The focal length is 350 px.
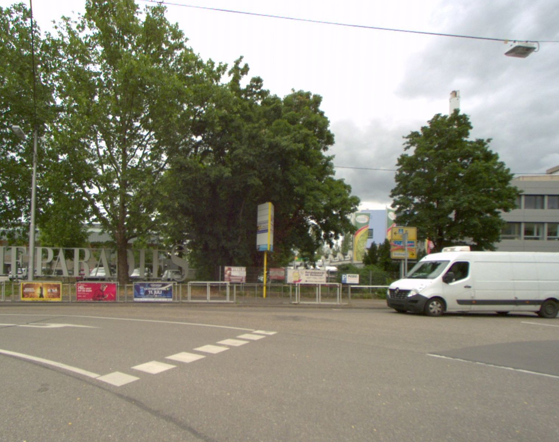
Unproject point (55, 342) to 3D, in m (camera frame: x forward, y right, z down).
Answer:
(6.29, -4.76, 2.53)

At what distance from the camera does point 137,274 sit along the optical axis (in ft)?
79.0

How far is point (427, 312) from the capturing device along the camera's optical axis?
42.7 feet

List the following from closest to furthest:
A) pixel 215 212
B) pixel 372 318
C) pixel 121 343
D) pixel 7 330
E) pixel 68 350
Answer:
pixel 68 350 < pixel 121 343 < pixel 7 330 < pixel 372 318 < pixel 215 212

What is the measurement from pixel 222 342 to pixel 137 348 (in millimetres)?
1846

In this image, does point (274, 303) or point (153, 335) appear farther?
point (274, 303)

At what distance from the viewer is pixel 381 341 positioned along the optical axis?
829 cm

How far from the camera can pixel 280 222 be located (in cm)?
2103

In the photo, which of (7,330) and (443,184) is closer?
(7,330)

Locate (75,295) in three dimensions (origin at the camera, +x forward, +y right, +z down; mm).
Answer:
(16549, -11015, 3896)

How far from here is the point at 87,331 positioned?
766 centimetres

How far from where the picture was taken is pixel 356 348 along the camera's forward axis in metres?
7.42

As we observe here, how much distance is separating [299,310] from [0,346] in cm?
1155

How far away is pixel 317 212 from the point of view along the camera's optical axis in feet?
62.1

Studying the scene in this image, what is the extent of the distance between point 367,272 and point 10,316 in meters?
18.1

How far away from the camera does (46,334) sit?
715 cm

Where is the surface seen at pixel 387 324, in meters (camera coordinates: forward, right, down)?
(11.02, 3.16, 3.20)

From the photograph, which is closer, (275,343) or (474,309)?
(275,343)

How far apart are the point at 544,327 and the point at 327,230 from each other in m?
13.2

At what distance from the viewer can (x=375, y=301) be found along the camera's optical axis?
65.3ft

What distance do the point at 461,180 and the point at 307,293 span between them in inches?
427

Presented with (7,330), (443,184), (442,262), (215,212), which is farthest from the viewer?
(443,184)

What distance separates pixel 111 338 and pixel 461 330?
31.0 ft
